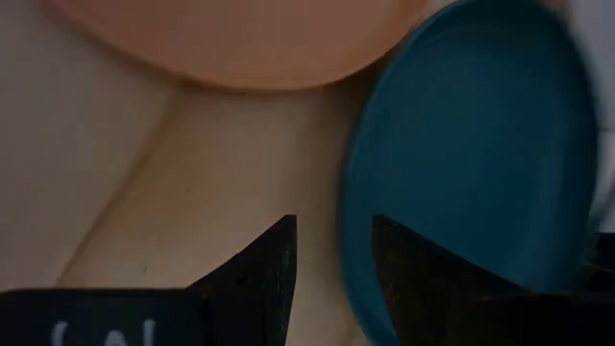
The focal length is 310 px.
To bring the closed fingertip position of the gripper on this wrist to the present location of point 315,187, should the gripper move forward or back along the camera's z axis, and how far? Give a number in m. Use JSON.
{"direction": "forward", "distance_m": 0.043}

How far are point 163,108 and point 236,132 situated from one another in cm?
2.9

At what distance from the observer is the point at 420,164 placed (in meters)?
0.176

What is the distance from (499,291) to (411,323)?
0.083 ft

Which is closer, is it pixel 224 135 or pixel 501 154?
pixel 224 135

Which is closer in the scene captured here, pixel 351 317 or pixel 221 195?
pixel 221 195

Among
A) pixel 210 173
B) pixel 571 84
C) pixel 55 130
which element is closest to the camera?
pixel 55 130

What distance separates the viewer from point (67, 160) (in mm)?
106

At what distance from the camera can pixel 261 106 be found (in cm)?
13.5

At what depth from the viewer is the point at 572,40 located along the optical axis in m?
0.187

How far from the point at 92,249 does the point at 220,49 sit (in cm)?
9.0

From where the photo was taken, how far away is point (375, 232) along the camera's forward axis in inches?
3.88

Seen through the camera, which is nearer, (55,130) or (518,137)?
(55,130)

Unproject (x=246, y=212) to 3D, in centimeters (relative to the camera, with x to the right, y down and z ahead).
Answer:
(-2.8, 1.7, 13.9)

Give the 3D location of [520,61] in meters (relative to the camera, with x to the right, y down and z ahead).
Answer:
(0.129, -0.070, 0.189)

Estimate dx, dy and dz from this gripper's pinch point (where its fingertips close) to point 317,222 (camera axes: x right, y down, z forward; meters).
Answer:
(-0.006, 0.004, 0.047)

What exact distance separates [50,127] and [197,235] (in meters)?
0.064

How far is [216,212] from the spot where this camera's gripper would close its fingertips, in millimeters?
55

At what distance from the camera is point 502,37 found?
0.179 metres

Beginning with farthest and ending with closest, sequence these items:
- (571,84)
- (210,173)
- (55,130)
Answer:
1. (571,84)
2. (210,173)
3. (55,130)

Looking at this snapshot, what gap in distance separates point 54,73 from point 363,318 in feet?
0.534

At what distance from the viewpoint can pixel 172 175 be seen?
0.401ft

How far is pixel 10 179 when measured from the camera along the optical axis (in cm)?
10.0

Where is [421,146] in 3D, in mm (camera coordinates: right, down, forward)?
(62, -16, 174)

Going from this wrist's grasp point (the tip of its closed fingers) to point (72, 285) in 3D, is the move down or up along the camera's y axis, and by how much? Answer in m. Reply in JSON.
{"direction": "down", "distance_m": 0.021}

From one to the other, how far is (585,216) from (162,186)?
27.1cm

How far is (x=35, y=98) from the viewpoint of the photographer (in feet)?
0.328
